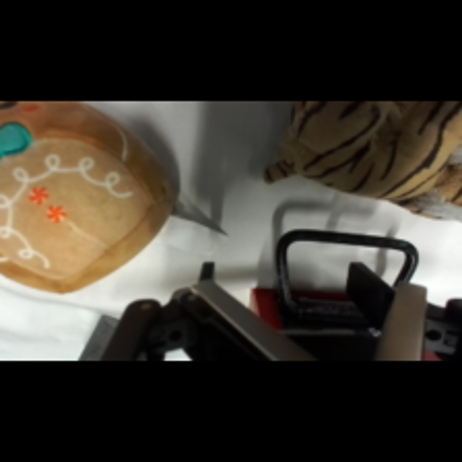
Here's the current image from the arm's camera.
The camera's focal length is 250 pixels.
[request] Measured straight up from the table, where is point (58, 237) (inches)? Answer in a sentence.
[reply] It's 3.1 inches up.
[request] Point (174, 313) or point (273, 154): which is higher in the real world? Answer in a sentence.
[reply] It's point (174, 313).
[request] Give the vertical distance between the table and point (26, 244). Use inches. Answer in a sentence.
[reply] Its height is 3.1 inches.
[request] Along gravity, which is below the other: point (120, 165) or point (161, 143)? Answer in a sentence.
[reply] It's point (161, 143).
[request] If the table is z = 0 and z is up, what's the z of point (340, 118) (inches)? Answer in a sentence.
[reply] Its height is 2.9 inches.
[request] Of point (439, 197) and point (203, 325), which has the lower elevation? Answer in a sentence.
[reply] Point (439, 197) is lower.
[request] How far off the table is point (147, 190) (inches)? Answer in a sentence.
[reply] Its height is 2.1 inches.
